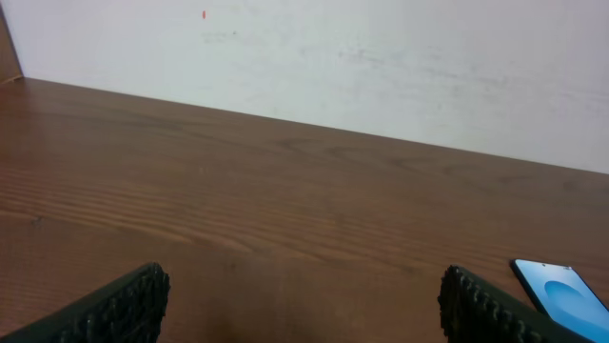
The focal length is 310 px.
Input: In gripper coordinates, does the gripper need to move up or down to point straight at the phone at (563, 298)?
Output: down
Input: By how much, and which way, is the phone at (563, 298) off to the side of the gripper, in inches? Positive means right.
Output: 10.5
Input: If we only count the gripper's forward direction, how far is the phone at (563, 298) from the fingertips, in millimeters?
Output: 157
